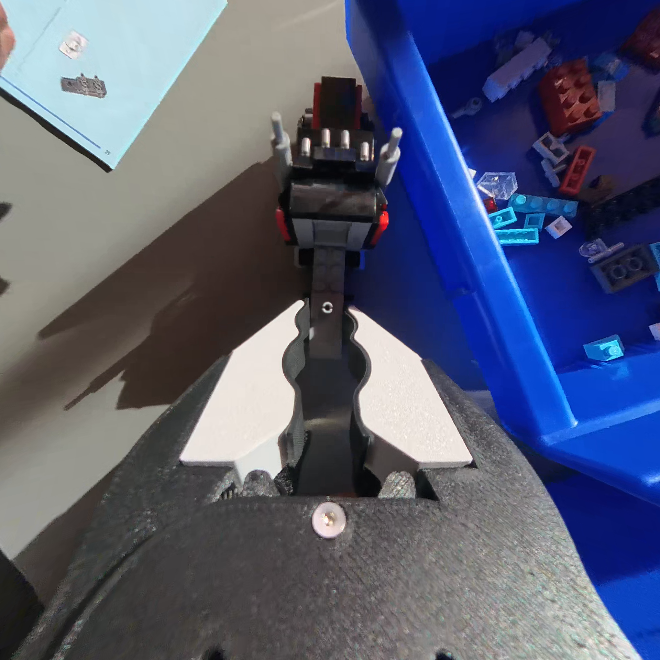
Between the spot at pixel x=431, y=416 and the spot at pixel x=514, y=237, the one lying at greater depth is the spot at pixel x=514, y=237.
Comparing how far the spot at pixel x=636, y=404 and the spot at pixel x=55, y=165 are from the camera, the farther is the spot at pixel x=55, y=165.
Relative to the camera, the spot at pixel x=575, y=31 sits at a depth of 150 mm.
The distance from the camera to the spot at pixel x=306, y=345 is 142 mm.
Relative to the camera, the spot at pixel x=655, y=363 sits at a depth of 118 mm.
